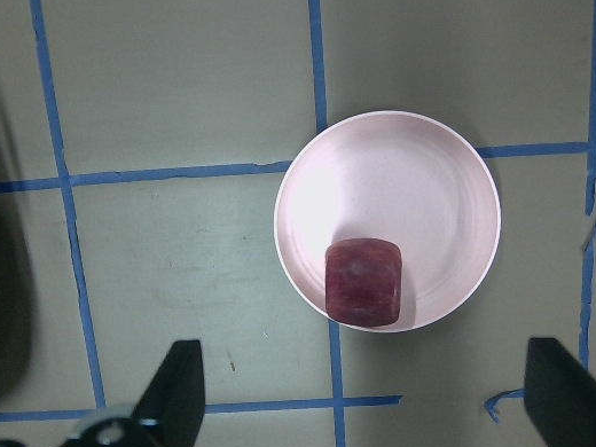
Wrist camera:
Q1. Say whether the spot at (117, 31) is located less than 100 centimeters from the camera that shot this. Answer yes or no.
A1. yes

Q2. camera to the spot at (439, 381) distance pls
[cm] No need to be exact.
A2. 52

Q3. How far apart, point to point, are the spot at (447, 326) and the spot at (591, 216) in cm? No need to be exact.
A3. 17

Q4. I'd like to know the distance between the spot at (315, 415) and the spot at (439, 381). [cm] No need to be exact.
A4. 13

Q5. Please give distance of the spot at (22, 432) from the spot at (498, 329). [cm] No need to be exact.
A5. 49

